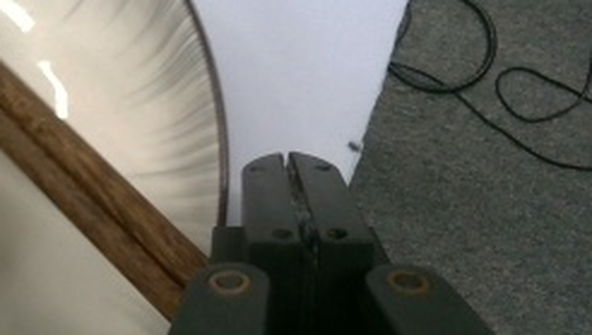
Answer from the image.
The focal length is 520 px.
Distance (the spot at pixel 316,42, the chopsticks near 34,133) = 8 cm
lens-to-chopsticks near 34,133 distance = 11 cm
the spot at pixel 504,213 distance from viewpoint = 82 cm
